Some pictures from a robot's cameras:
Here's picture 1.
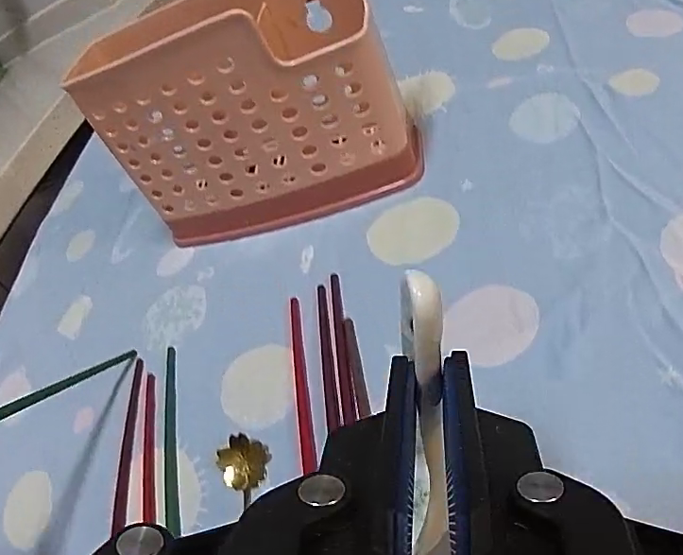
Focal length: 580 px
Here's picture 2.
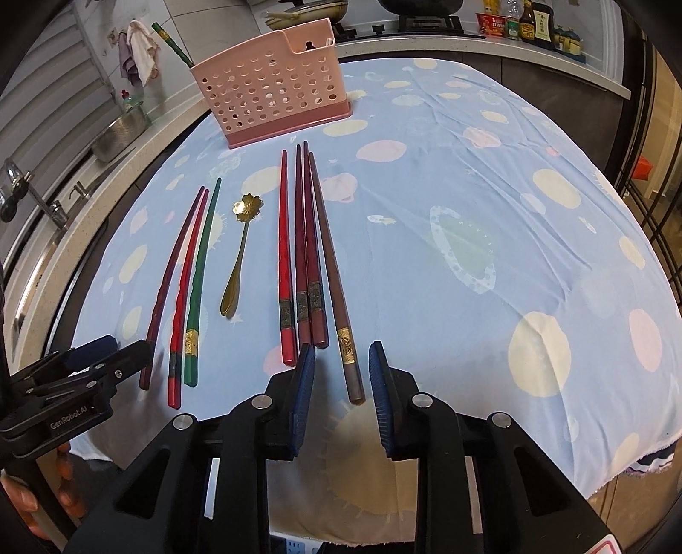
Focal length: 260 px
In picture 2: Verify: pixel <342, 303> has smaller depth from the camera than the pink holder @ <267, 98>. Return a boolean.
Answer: True
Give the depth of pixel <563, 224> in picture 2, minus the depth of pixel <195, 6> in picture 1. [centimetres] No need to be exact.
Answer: -18
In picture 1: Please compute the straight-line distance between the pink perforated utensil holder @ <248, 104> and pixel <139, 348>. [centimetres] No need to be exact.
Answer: 17
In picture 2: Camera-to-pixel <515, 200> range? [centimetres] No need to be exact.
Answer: 16
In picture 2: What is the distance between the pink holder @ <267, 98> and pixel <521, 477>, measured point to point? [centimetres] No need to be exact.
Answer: 39
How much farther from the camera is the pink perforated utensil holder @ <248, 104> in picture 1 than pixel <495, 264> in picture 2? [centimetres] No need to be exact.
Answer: 17
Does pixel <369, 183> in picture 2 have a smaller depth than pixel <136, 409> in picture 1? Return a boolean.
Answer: True
